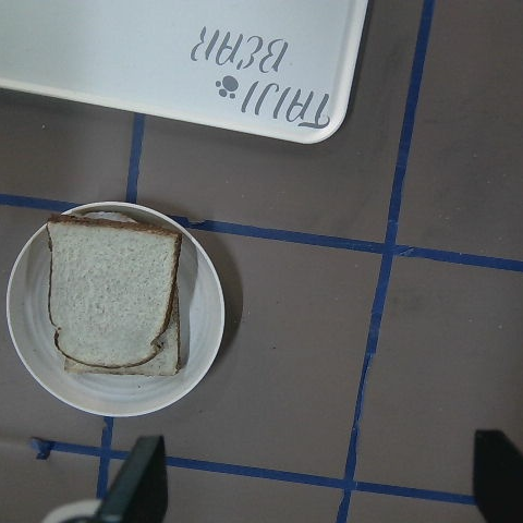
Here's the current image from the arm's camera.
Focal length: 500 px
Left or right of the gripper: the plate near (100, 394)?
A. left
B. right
A. left
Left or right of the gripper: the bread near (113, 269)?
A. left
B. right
A. left
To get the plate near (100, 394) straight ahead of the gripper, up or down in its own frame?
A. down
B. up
A. down
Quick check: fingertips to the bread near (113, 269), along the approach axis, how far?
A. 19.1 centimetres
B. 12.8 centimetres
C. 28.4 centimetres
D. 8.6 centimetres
C. 28.4 centimetres
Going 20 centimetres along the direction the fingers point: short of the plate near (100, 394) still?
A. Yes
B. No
A. Yes
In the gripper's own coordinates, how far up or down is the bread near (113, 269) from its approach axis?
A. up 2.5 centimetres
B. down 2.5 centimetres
A. up 2.5 centimetres
